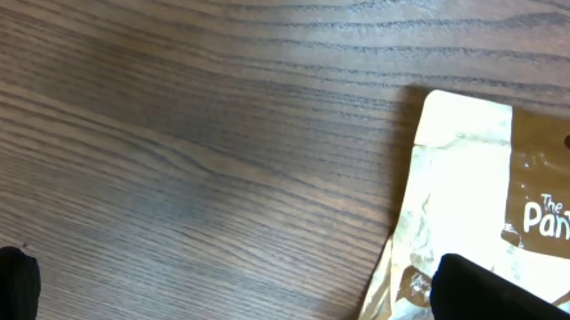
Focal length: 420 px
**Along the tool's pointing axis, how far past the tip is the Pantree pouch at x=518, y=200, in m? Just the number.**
0.09

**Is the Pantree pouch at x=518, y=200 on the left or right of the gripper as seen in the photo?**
right

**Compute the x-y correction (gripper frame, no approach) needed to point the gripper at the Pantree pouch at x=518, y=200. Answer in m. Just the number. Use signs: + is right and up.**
[0.14, -0.04]

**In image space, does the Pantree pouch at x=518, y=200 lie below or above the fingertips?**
above

